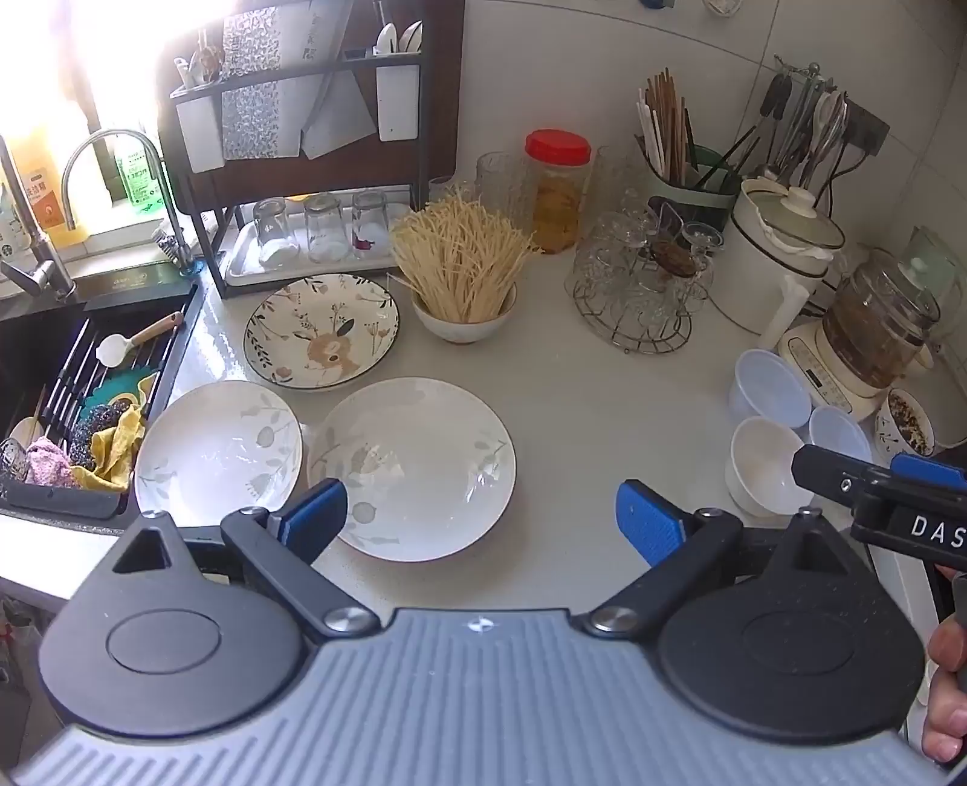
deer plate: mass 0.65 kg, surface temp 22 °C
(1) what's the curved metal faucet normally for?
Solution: It supplies water to the sink for washing and rinsing.
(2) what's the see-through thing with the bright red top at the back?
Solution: It's a jar with a red lid and something amber inside.
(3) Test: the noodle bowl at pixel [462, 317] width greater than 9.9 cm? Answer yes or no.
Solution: Yes
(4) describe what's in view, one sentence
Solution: A gripper is over a pale kitchen counter with three plates, a bowl of thin noodle-like strands, glassware, several small bowls and a sink on the left.
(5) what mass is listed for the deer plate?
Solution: 0.65 kg
